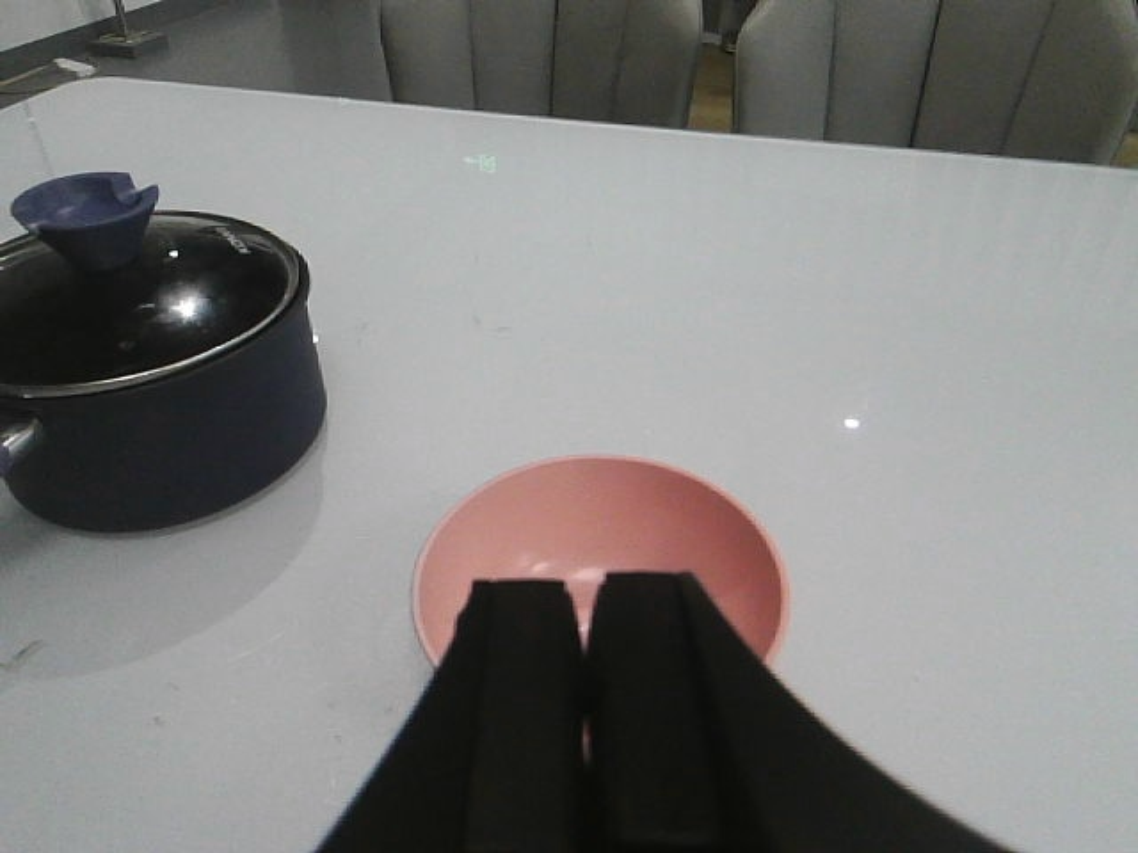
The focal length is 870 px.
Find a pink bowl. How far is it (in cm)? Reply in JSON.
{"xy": [571, 519], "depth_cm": 37.4}
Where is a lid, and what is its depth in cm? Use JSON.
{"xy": [210, 279], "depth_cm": 42.7}
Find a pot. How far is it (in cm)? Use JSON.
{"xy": [164, 386], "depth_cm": 37.0}
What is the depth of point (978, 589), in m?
0.38
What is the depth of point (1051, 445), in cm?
46.0
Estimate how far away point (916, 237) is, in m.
0.65
